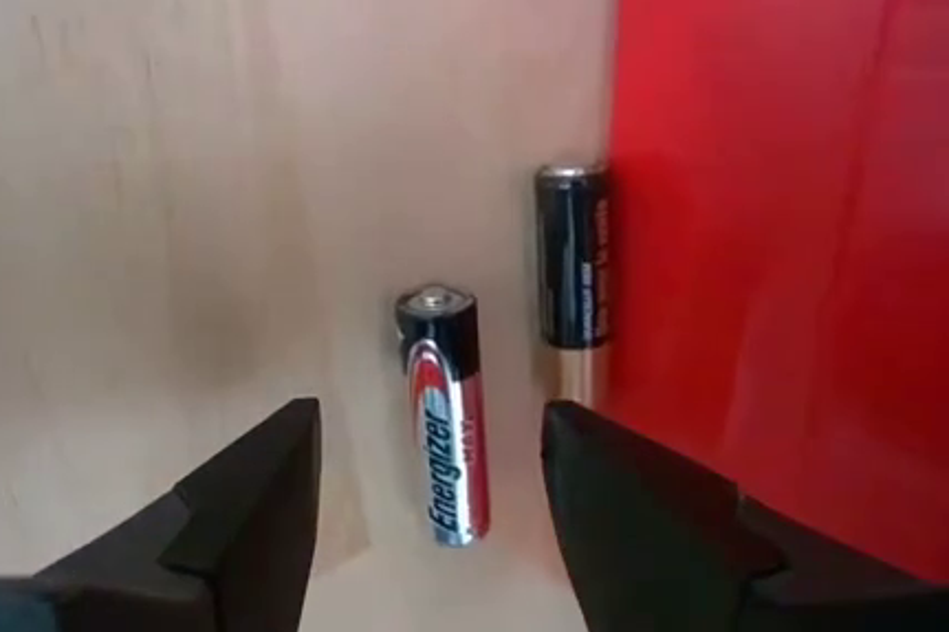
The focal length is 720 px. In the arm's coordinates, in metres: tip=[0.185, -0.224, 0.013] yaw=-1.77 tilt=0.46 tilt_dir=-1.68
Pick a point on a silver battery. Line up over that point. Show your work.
Silver battery: pixel (443, 445)
Going straight down, the gripper lands at: (344, 356)
Error right in the picture ≈ 0.013 m
Error up in the picture ≈ -0.015 m
Picture right, in the arm's axes = (cos(yaw), sin(yaw)) = (cos(-1.77), sin(-1.77)) = (-0.198, -0.980)
Picture up, in the arm's axes = (-sin(yaw), cos(yaw)) = (0.980, -0.198)
Move = error right × picture right + error up × picture up = 0.013 × (-0.198, -0.980) + (-0.015) × (0.980, -0.198) = (-0.017, -0.010) m
Target = tip + move = (0.185, -0.224) + (-0.017, -0.010) = (0.168, -0.234) m
Length of the move = √((-0.017)² + (-0.010)²) = 0.01972 m
Lined up to begin with (within 0.02 m)? 0.01972 < 0.02, so yes
